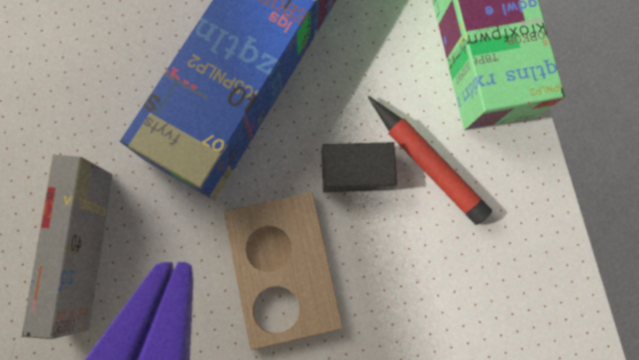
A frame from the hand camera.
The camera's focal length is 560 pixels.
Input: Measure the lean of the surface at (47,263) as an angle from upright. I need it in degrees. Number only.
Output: 90
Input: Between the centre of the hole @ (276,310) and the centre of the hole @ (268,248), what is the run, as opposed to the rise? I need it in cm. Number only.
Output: 3.9
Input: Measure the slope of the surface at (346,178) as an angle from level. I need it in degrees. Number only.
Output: 0
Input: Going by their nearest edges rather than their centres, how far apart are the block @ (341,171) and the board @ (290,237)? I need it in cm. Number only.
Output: 0.7
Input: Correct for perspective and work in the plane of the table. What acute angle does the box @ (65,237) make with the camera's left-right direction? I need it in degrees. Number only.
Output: 85
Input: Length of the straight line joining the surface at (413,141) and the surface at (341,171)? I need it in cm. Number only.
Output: 5.3
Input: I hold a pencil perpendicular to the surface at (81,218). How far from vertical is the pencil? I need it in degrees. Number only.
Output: 90
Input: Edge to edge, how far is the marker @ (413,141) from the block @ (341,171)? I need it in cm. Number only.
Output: 0.5
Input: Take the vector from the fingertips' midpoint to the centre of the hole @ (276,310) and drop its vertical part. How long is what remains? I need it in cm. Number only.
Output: 2.4
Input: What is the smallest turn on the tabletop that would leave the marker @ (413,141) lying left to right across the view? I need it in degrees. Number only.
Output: 48
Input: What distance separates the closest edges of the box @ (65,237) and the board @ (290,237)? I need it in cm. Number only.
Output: 7.7
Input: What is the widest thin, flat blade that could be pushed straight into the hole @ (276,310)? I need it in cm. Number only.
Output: 2.9
